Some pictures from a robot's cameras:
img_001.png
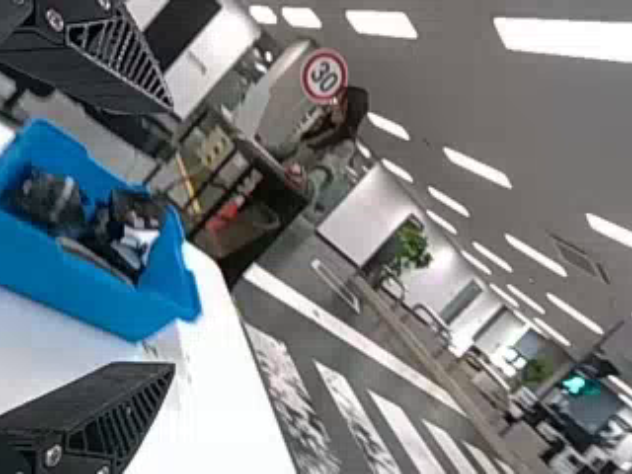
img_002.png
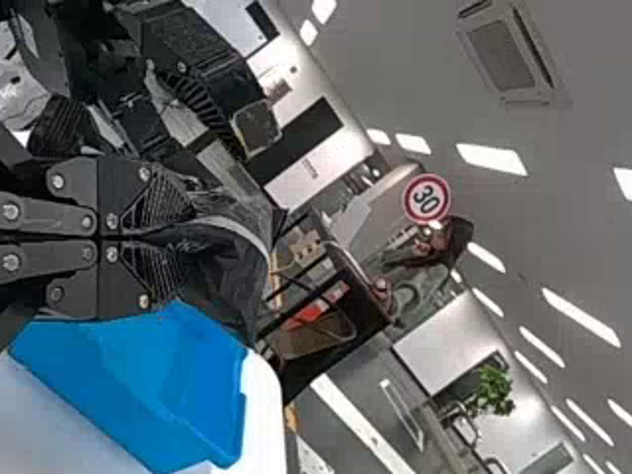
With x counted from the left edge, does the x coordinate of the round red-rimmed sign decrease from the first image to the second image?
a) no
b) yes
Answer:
a
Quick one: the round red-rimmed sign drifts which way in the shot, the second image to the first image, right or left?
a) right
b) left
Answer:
b
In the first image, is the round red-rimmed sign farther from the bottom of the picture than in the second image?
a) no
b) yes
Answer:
b
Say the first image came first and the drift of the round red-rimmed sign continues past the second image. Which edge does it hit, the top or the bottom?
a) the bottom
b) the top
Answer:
a
